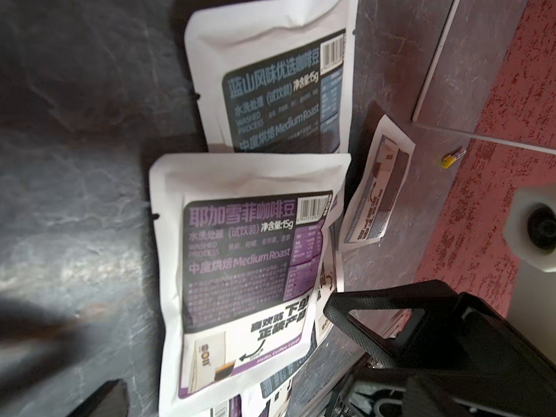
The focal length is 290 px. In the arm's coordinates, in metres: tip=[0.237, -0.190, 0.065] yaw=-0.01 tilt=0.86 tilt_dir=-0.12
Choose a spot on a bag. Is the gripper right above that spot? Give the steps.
Bag: at (238, 208)
Spot straight below the gripper: (184, 318)
Error right in the picture ≈ 0.030 m
Error up in the picture ≈ 0.037 m
Picture right, in the arm's axes = (cos(yaw), sin(yaw)) = (cos(-0.01), sin(-0.01)) = (1.000, -0.010)
Picture up, in the arm's axes = (-sin(yaw), cos(yaw)) = (0.010, 1.000)
Move = error right × picture right + error up × picture up = 0.030 × (1.000, -0.010) + 0.037 × (0.010, 1.000) = (0.030, 0.037) m
Target = tip + move = (0.237, -0.190) + (0.030, 0.037) = (0.267, -0.153) m
Distance to move = √(0.030² + 0.037²) = 0.048 m
Lined up (within 0.02 m)? 0.048 ≥ 0.02, so no
